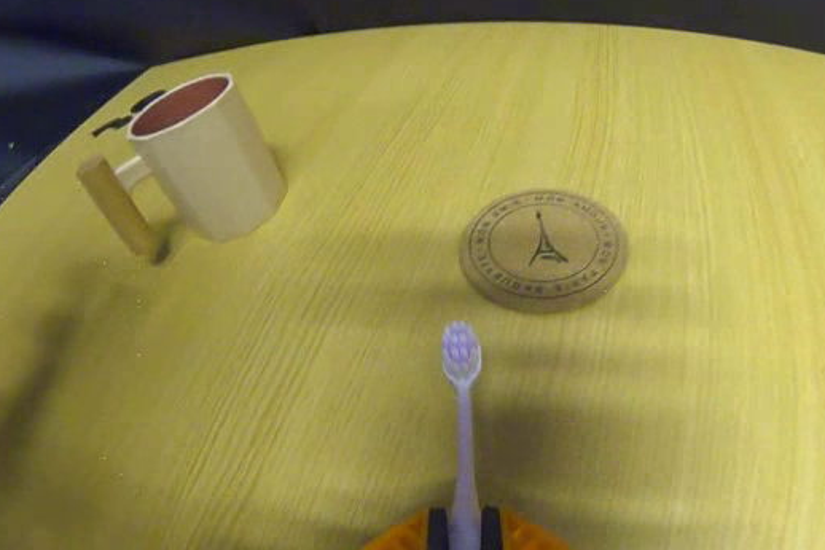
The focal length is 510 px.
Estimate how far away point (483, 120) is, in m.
0.37
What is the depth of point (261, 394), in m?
0.25
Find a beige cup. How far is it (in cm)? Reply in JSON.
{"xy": [196, 141], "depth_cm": 26.5}
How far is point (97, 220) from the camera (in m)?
0.39
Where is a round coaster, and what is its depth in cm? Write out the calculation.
Location: (543, 239)
Opposite edges: (461, 251), (626, 251)
Apparent size = 626 − 461 = 165 px
Physical size ≈ 9.3 cm
Depth = focal length × physical size ÷ apparent size = 510 × 9.3 ÷ 165 = 28.7 cm
